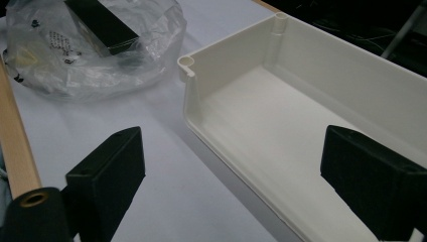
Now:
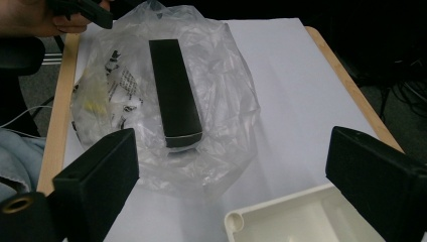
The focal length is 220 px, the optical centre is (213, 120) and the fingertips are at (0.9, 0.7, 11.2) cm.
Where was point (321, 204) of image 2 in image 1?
[263, 67]
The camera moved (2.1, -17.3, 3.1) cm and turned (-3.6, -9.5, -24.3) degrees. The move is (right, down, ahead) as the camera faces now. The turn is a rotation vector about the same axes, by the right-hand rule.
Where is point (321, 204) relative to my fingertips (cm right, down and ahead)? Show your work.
Same point in image 1: (263, 67)
Lens distortion: small
Corrected for the turn = (263, 67) rotated by (3.6, 9.5, 24.3) degrees = (325, 84)
Disparity in y = 84 - 204 = -120 px
Pixels from centre = 84 - 120 = -36 px
Depth = (focal length × move down - pixels from centre × move ahead) / disparity = (220 × (-17.3) - (-36) × 3.1) / (-120) = (-3806 - (-111.6)) / (-120) = -3694.4 / (-120) = 30.8 cm
Right of the camera ≈ 15.4 cm
Down from the camera ≈ 11.8 cm
From the fingertips = (right, down, depth) - fingertips = (15.4, 11.8, 30.8) - (0.9, 0.7, 11.2) = (14.5, 11.1, 19.6) cm
Is that point where the fingertips would close? no
